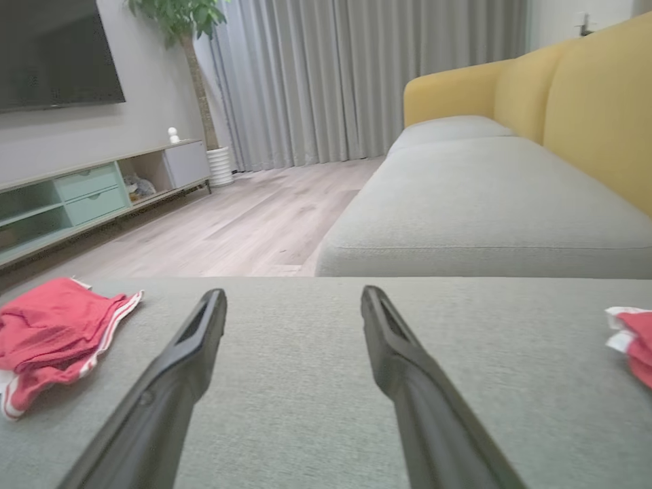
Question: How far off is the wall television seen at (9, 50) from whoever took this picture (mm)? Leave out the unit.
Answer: 1739

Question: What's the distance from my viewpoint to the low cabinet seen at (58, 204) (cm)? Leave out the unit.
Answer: 175

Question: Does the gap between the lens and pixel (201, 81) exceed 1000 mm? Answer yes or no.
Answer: Yes.

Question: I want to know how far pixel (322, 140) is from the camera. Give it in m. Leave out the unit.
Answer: 3.68

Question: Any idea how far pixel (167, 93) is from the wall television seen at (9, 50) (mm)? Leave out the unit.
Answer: 1326

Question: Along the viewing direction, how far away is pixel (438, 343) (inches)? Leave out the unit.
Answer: 11

